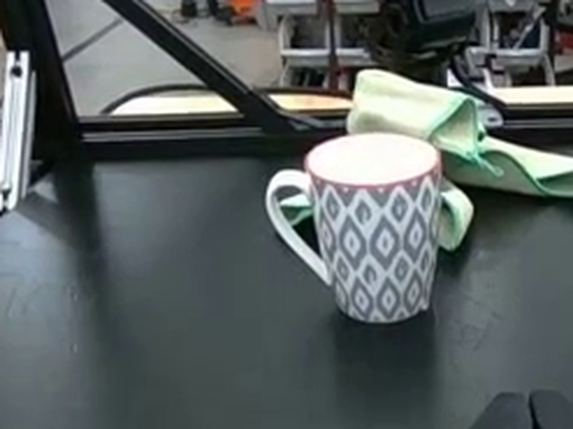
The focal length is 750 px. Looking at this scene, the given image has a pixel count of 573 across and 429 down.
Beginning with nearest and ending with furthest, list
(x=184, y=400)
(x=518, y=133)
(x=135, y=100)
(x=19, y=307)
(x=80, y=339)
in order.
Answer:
(x=184, y=400), (x=80, y=339), (x=19, y=307), (x=518, y=133), (x=135, y=100)

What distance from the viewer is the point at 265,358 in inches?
18.72

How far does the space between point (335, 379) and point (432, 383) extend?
2.31 inches

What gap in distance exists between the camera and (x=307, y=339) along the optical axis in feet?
1.60

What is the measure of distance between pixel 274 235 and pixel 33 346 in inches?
7.71

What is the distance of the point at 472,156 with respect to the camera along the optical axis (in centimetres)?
60.7

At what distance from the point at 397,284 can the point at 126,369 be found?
0.576 feet

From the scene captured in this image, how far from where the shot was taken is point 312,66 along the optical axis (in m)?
2.49

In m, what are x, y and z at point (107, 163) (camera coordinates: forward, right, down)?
(0.795, -0.168, -0.047)

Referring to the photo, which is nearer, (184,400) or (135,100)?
(184,400)

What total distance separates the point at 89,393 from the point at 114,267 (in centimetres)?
15.0

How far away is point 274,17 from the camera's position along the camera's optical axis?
8.297ft

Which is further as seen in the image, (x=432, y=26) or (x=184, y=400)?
(x=432, y=26)

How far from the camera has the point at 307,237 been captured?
0.60 m

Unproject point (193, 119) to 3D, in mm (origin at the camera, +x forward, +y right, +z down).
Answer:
(827, -90, -96)

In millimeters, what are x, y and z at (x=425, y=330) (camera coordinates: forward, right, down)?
(481, 91, 76)

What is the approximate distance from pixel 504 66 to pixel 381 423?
2.23 m

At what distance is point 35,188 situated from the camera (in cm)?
75.7

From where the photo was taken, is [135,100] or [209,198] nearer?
[209,198]

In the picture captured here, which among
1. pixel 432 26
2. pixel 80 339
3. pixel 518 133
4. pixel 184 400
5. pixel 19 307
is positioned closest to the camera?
pixel 184 400

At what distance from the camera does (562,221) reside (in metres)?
0.59

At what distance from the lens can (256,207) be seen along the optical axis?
0.67m

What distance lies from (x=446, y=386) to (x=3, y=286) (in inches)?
13.47
